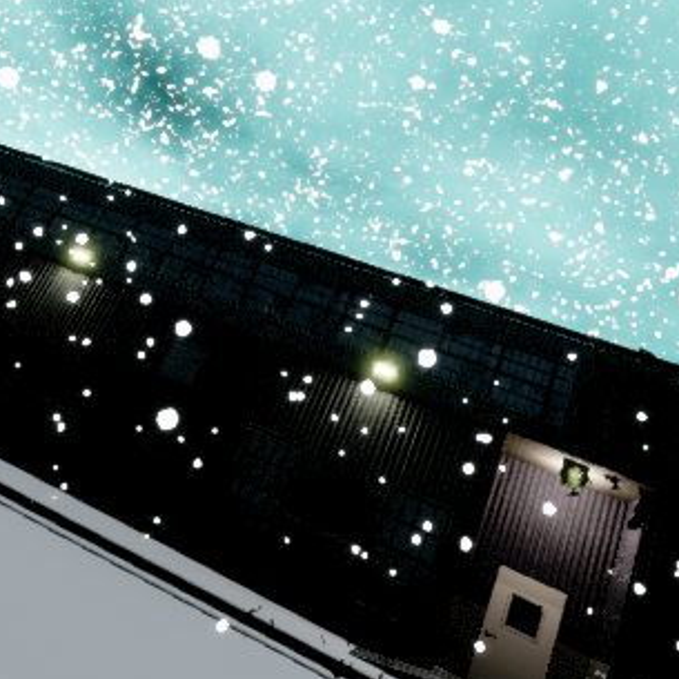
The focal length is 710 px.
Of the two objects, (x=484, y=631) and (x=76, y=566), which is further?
(x=484, y=631)

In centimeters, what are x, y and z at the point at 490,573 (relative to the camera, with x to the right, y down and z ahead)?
(340, 518, 1765)

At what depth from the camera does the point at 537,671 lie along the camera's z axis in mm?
17115

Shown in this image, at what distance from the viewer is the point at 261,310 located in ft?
60.4

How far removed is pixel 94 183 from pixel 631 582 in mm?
16644

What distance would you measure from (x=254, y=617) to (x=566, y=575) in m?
8.17

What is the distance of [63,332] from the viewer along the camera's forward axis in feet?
61.6

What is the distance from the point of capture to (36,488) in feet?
50.2

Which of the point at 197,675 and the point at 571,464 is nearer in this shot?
the point at 197,675

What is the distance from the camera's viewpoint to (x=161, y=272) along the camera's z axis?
19131mm

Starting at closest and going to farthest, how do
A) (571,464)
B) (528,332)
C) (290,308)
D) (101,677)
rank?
(101,677) < (571,464) < (528,332) < (290,308)

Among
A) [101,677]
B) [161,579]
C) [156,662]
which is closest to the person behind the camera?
[101,677]

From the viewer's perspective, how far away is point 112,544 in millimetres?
12956

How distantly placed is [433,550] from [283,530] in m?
3.23

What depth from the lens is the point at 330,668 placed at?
1225 cm

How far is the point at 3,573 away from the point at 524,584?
1265 cm

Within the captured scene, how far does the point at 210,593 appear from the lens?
12.7 metres

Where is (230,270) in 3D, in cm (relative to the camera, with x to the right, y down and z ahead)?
(-296, -192, 1889)

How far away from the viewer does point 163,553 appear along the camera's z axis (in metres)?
15.0

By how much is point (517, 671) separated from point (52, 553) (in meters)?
11.0

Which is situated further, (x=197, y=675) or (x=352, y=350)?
(x=352, y=350)

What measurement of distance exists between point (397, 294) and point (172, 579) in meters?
8.48

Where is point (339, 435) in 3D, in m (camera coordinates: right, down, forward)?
(-0.05, 2.09, 17.02)
